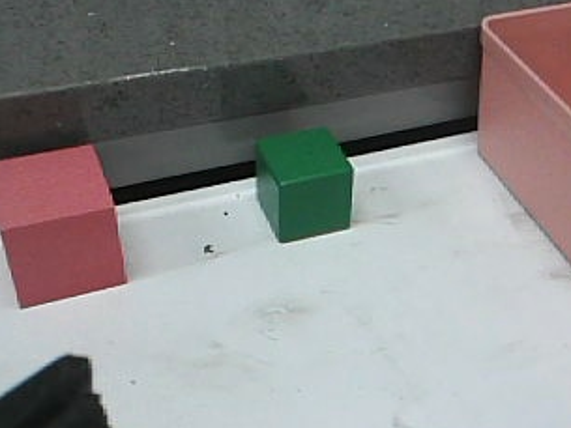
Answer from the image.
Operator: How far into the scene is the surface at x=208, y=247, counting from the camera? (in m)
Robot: about 0.576 m
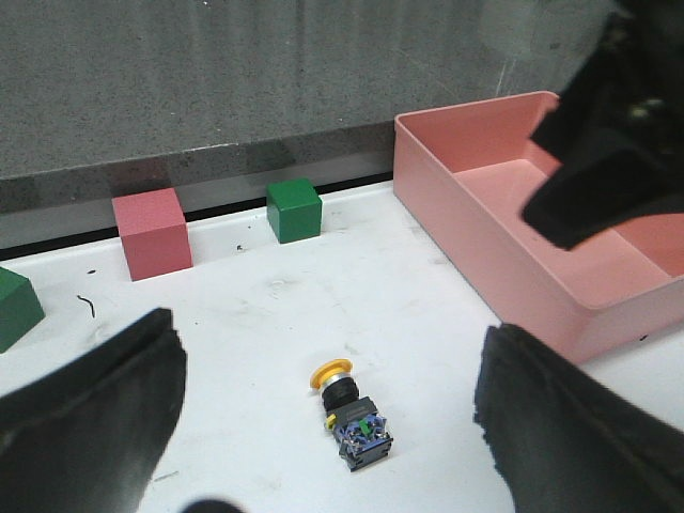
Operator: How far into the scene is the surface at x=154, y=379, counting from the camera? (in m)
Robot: about 0.095 m
